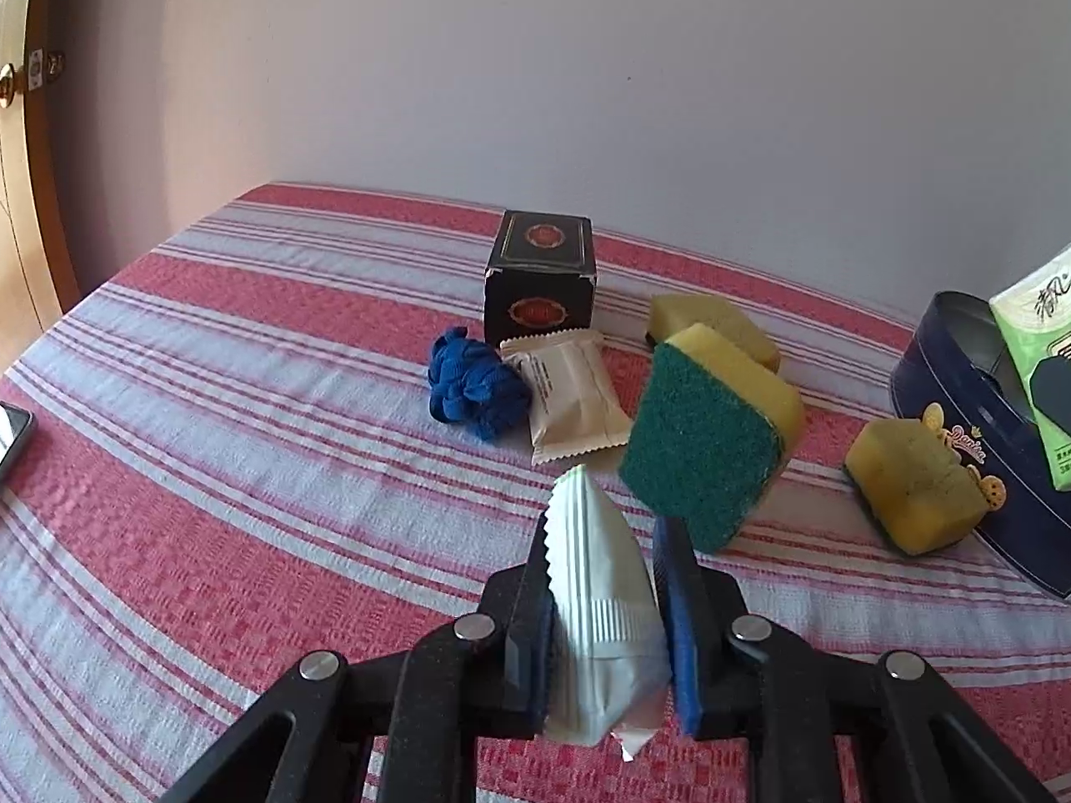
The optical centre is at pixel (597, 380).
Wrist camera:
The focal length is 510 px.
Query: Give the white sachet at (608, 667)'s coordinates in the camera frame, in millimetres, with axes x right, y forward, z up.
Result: (0, 75, -44)
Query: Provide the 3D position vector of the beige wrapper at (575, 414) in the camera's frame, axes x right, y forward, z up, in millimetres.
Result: (-13, 214, -8)
